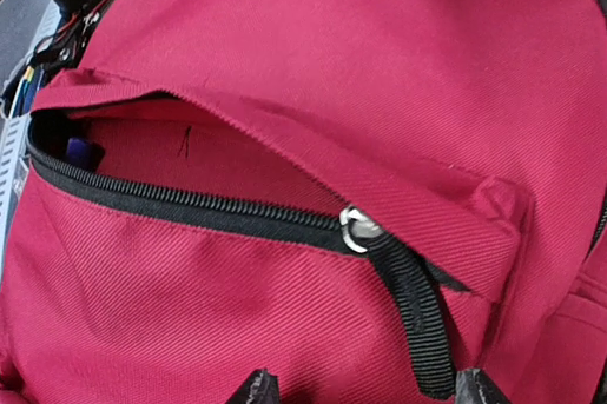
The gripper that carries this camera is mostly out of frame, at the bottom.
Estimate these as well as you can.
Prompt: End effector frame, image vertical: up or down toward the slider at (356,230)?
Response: up

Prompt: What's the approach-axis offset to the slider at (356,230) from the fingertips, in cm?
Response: 2

